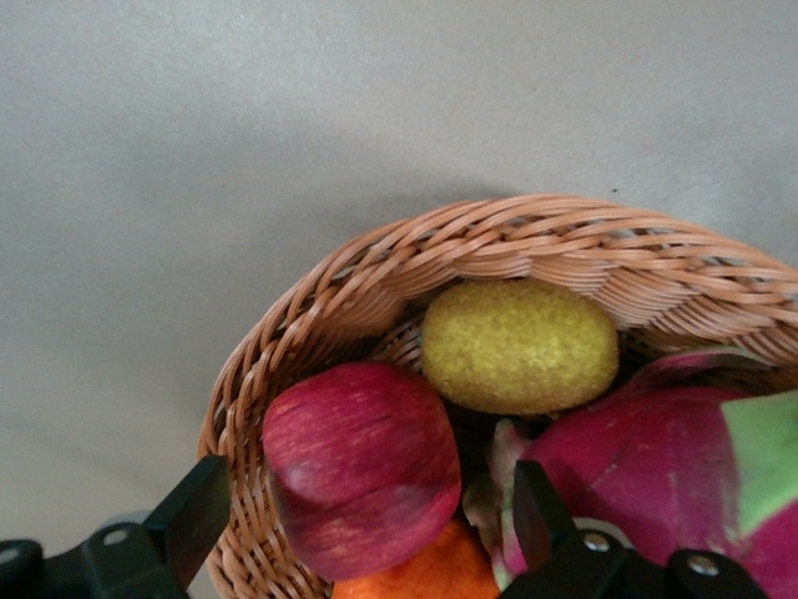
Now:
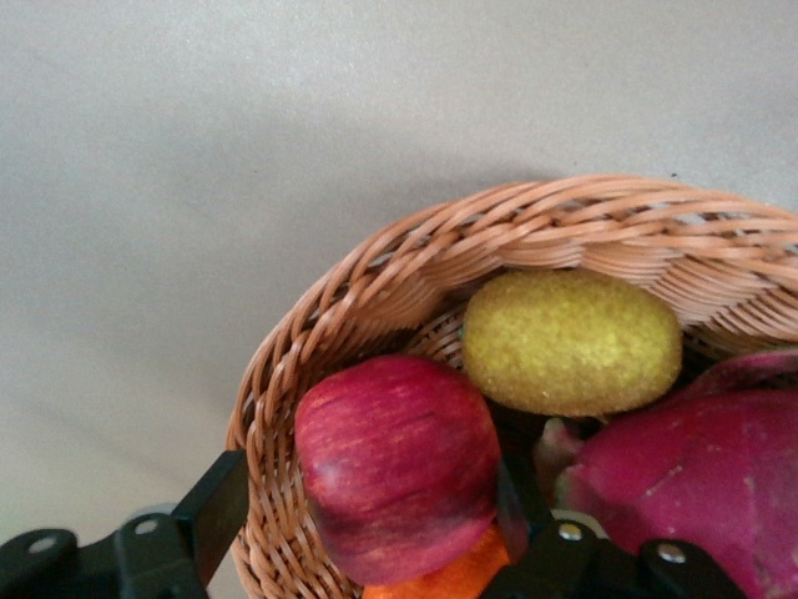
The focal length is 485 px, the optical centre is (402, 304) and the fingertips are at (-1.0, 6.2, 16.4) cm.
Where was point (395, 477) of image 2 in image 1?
[353, 477]
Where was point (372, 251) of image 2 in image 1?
[336, 264]
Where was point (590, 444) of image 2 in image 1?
[537, 443]
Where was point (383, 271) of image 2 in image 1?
[346, 283]
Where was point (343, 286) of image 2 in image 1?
[309, 297]
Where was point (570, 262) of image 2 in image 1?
[520, 272]
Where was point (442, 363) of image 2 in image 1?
[404, 368]
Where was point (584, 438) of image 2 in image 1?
[532, 437]
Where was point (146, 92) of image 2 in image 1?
[113, 109]
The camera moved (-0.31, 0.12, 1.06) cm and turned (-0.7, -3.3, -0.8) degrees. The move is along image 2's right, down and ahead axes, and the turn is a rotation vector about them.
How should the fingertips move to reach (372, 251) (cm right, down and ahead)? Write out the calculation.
In image 1: (336, 264)
Lens distortion: small
With the camera's turn undone = (336, 264) rotated by (0.7, 3.3, 0.8) degrees = (365, 258)
Disparity in x = 365 - 372 = -7 px, too small to triangulate
Estimated depth: about 14.5 cm
Right of the camera = (x - centre x) * depth / focal length = (372 - 402) * 14.5 / 485 = -0.9 cm
Down from the camera = (y - centre y) * depth / focal length = (251 - 304) * 14.5 / 485 = -1.6 cm
From the fingertips = (right, down, depth) - fingertips = (-0.9, -1.6, 14.5) - (-1.0, 6.2, 16.4) = (0.1, -7.8, -1.9) cm
Between the fingers? no
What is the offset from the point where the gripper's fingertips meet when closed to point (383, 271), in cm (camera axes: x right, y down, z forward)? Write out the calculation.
In image 1: (346, 283)
Lens distortion: small
With the camera's turn undone = (346, 283) rotated by (0.7, 3.3, 0.8) degrees = (374, 277)
Disparity in x = 374 - 383 = -9 px, too small to triangulate
Estimated depth: about 14.6 cm
Right of the camera = (x - centre x) * depth / focal length = (383 - 402) * 14.6 / 485 = -0.6 cm
Down from the camera = (y - centre y) * depth / focal length = (271 - 304) * 14.6 / 485 = -1.0 cm
From the fingertips = (right, down, depth) - fingertips = (-0.6, -1.0, 14.6) - (-1.0, 6.2, 16.4) = (0.4, -7.2, -1.8) cm
Between the fingers? no
